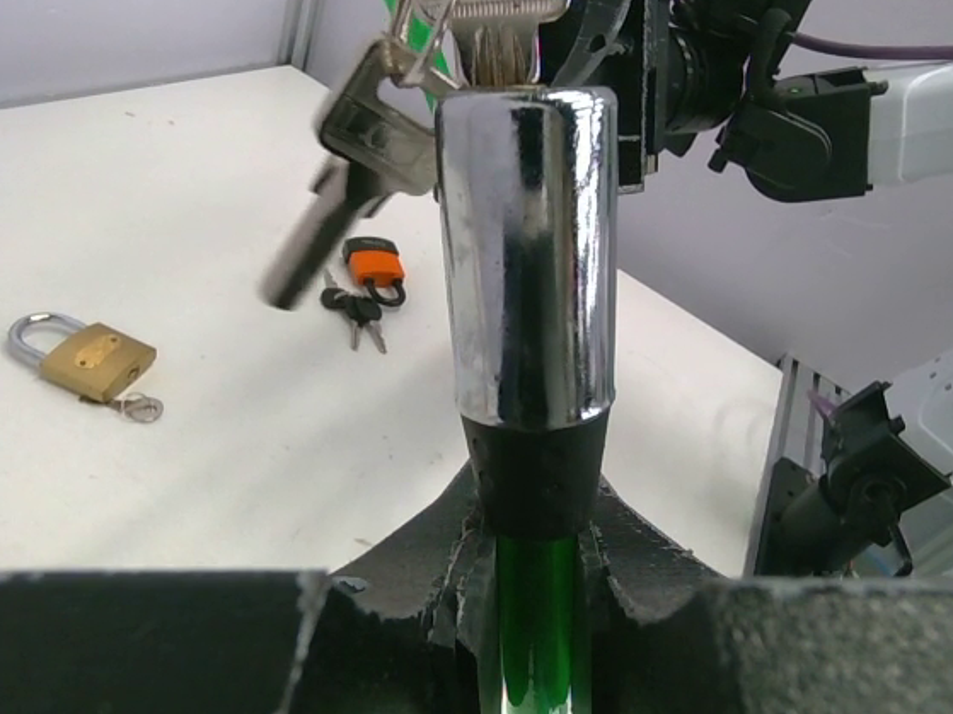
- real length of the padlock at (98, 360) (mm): 75
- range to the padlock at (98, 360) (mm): 391
